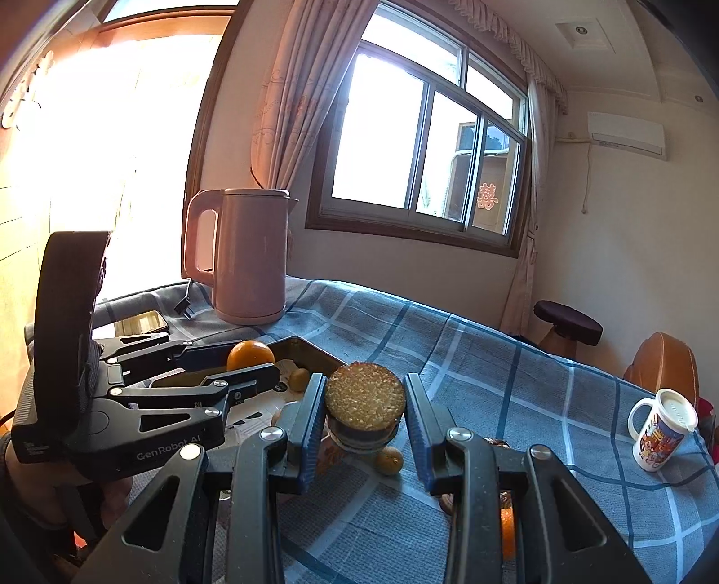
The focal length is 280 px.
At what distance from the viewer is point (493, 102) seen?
1569 mm

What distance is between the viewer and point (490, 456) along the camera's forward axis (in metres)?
0.06

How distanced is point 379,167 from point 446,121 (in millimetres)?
634

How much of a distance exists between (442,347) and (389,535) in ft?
0.99

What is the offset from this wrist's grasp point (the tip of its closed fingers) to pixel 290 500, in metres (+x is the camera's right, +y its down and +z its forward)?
(-0.058, 0.116, 0.048)

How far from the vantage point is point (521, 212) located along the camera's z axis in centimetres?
195.8

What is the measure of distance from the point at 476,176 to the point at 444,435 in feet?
6.46

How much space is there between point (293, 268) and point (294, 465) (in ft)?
4.00

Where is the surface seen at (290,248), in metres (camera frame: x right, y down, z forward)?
(-0.305, -0.257, 1.117)

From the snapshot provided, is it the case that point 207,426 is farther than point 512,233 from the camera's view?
No

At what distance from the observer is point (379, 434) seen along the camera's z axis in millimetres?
101

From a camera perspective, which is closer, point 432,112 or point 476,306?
point 432,112

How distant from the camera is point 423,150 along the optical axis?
1.38 m

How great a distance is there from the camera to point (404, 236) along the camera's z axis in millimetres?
1474

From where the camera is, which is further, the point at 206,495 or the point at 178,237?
the point at 178,237

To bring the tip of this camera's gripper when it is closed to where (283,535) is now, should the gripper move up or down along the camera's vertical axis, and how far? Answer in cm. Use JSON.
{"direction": "down", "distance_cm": 12.8}

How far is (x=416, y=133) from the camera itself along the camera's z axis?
4.413 ft

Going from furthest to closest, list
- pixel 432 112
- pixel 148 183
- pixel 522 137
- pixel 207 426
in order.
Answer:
pixel 522 137, pixel 432 112, pixel 148 183, pixel 207 426

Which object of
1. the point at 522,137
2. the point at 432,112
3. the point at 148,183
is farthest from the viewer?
the point at 522,137

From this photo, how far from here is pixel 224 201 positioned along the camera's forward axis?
0.39 meters

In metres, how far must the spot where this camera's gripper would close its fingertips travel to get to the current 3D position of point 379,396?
0.02

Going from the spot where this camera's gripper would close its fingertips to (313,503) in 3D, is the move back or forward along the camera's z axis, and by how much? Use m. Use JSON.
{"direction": "forward", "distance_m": 0.049}

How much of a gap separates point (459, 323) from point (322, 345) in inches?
8.95

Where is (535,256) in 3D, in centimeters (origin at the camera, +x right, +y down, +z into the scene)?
(150.6, -46.1, 203.6)

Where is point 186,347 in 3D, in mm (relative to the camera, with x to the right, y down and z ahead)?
(-125, 27, 166)

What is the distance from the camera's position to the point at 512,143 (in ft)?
5.80

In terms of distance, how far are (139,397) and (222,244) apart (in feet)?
1.22
